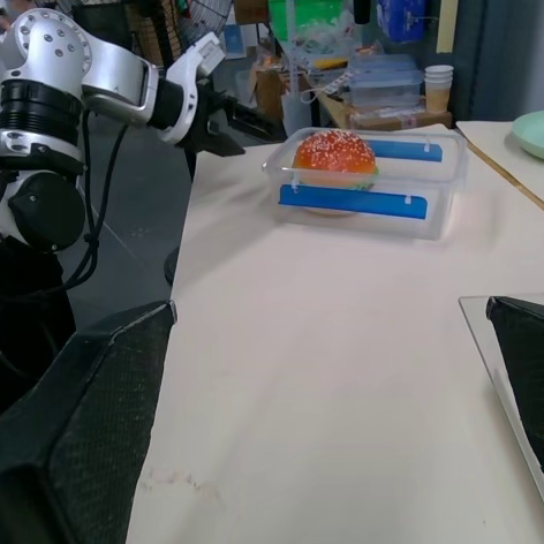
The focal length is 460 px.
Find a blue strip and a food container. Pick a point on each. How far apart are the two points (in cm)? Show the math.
Blue strip: pixel (306, 196), depth ≈ 44.9 cm
Food container: pixel (403, 201), depth ≈ 42.3 cm
Offset in the image plane ≈ 9.2 cm
Depth offset = 44.9 - 42.3 = 2.6 cm
Straight-line distance = sqrt(offset in the image plane^2 + depth offset^2) = sqrt(9.2^2 + 2.6^2) = 9.6 cm
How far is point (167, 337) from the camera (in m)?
0.096
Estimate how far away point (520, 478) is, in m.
0.242
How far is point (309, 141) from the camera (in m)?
0.479
